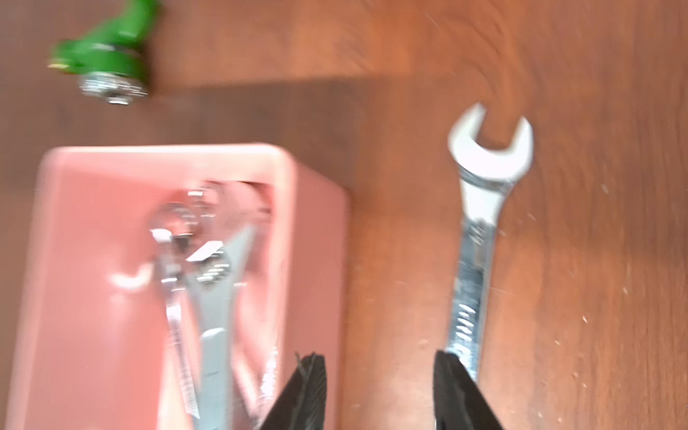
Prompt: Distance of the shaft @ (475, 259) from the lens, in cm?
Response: Around 18.6 centimetres

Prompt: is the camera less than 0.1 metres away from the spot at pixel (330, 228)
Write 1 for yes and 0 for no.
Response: 0

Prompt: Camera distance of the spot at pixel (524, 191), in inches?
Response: Around 7.1 inches

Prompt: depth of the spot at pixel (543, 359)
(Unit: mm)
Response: Around 175 millimetres

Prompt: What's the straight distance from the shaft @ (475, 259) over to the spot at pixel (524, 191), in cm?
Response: Around 4.4 centimetres

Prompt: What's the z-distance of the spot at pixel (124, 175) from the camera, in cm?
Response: Around 23.5 centimetres

